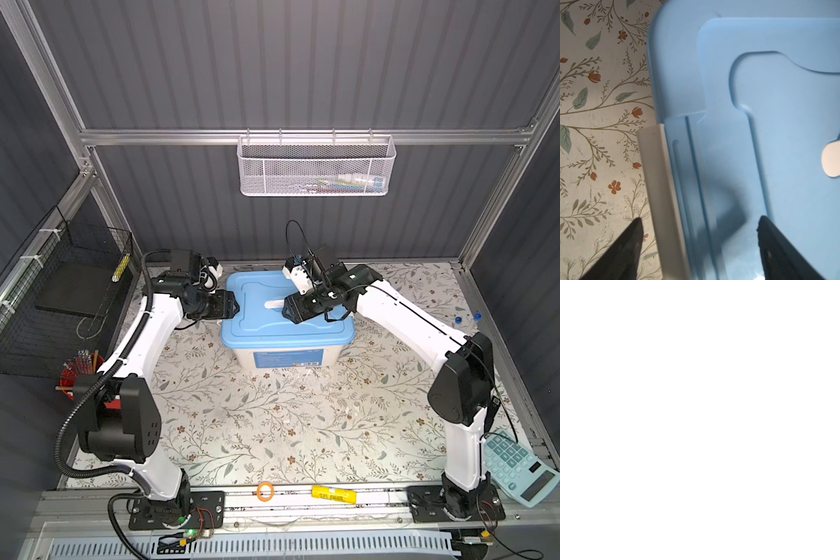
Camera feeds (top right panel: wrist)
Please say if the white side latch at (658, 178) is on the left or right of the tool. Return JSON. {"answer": "left"}
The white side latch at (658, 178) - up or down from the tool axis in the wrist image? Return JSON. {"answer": "up"}
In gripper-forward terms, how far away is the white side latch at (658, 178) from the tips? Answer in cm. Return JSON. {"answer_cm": 0.8}
